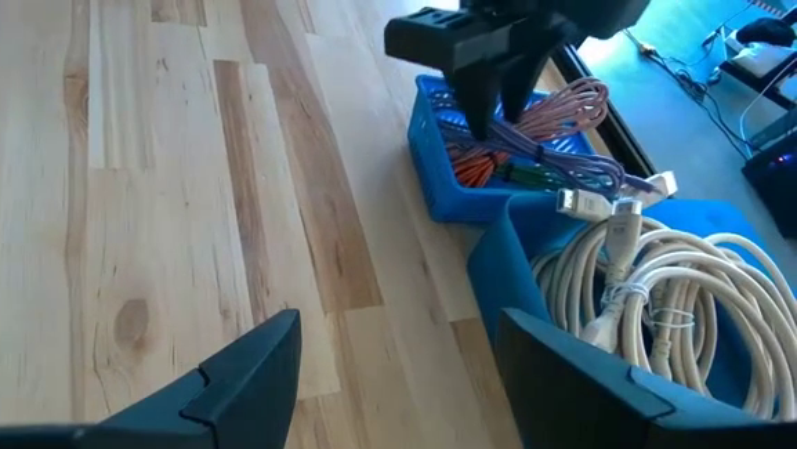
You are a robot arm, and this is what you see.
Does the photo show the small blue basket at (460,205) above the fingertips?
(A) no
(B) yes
B
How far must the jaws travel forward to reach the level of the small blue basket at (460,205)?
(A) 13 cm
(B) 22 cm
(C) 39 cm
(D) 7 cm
B
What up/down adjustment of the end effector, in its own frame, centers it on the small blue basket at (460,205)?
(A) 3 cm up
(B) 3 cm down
B
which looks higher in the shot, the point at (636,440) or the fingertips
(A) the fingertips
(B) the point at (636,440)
A
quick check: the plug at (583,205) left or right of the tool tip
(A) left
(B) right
B
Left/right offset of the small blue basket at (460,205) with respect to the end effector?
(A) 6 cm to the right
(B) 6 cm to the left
A
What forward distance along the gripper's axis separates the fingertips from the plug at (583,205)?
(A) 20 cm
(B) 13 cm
A
